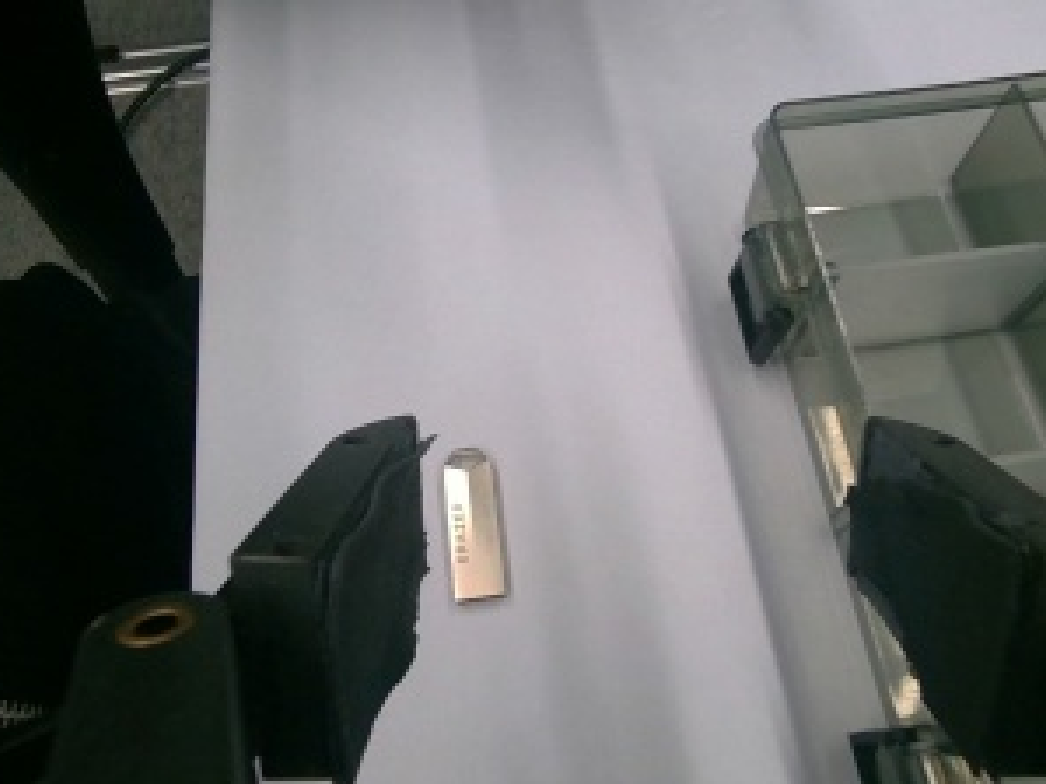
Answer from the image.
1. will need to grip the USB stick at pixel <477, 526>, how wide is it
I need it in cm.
About 1.4 cm.
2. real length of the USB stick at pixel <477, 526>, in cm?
I'd put the USB stick at pixel <477, 526> at 3.8 cm.
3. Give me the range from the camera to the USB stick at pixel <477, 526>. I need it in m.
Its depth is about 0.186 m.
